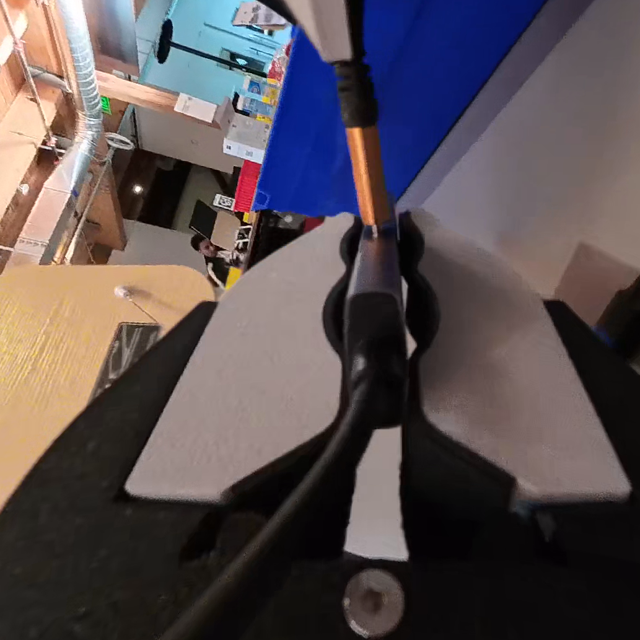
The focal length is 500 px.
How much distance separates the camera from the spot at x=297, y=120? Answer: Measured from the camera, the spot at x=297, y=120 is 0.282 m away.
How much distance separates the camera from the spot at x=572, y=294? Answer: Measured from the camera, the spot at x=572, y=294 is 0.150 m away.
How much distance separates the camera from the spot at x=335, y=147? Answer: Measured from the camera, the spot at x=335, y=147 is 0.305 m away.
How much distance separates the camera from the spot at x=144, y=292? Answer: Measured from the camera, the spot at x=144, y=292 is 0.427 m away.
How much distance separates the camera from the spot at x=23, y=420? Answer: Measured from the camera, the spot at x=23, y=420 is 0.411 m away.
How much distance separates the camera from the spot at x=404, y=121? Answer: Measured from the camera, the spot at x=404, y=121 is 0.277 m away.
